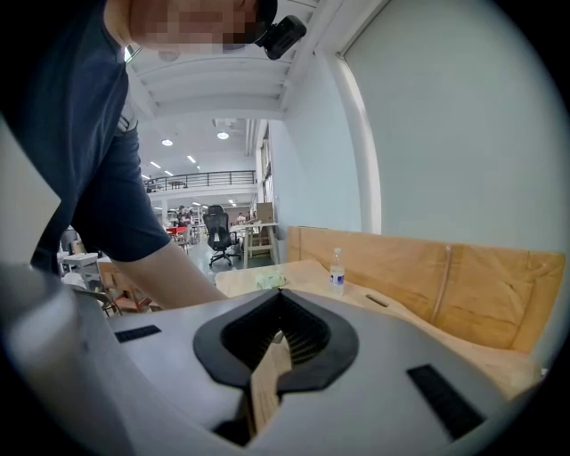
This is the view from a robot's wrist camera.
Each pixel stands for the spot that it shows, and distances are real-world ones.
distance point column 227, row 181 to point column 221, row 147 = 1.34 metres
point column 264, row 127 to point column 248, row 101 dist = 2.64 metres
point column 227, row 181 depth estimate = 4.55 metres
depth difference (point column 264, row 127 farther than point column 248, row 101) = 2.26 metres
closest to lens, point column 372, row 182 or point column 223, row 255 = point column 372, row 182
